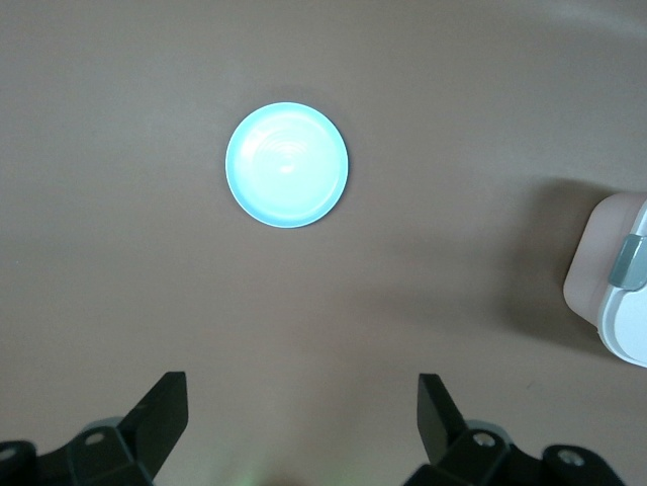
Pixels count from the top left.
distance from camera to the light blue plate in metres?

0.598

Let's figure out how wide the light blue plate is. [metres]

0.184

